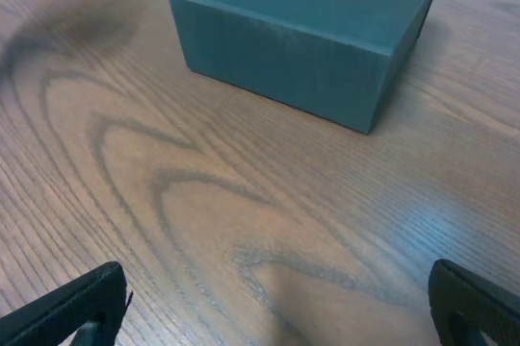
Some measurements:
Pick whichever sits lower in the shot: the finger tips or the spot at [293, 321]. the spot at [293, 321]
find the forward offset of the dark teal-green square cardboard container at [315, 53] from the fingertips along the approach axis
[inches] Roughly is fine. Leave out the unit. 7
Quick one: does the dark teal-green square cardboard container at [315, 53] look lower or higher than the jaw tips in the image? higher
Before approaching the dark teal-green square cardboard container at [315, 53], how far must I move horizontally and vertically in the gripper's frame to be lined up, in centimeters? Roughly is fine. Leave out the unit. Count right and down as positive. (3, -5)
